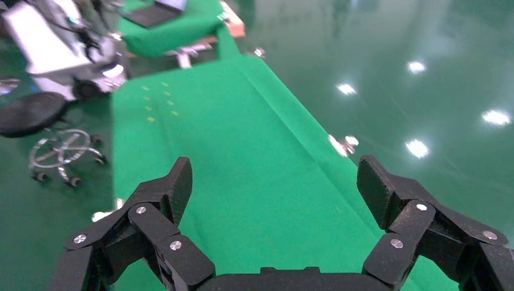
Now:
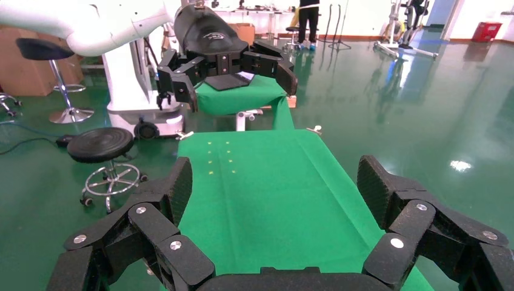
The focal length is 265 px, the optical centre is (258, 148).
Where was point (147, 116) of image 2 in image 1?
[80, 73]
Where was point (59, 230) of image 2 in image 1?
[18, 210]
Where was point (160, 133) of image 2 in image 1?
[103, 90]
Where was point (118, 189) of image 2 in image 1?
[70, 157]
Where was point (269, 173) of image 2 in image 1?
[212, 108]
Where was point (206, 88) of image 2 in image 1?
[133, 28]
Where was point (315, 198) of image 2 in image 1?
[261, 124]
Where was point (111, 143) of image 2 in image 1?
[42, 111]
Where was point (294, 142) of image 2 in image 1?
[236, 71]
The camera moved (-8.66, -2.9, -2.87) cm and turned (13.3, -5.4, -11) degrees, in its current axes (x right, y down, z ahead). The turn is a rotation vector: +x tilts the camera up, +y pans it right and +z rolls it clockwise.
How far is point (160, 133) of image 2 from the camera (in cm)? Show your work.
In image 1: (103, 90)
Lens distortion: small
Without the rotation = (103, 90) rotated by (-13.3, 5.4, 11) degrees = (146, 129)
Disparity in x = 146 − 160 = -14 px
Pixels from centre = 146 − 258 = -112 px
Depth = (focal length × move right − pixels from centre × move ahead) / disparity = (265 × (-8.66) − (-112) × (-2.87)) / (-14) = (-2294.9 − 321.44) / (-14) = -2616.34 / (-14) = 186.9 cm
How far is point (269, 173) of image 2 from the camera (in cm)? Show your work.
In image 1: (212, 108)
Lens distortion: small
Without the rotation = (212, 108) rotated by (-13.3, 5.4, 11) degrees = (240, 164)
Disparity in x = 240 − 269 = -29 px
Pixels from centre = 240 − 258 = -18 px
Depth = (focal length × move right − pixels from centre × move ahead) / disparity = (265 × (-8.66) − (-18) × (-2.87)) / (-29) = (-2294.9 − 51.66) / (-29) = -2346.56 / (-29) = 80.9 cm
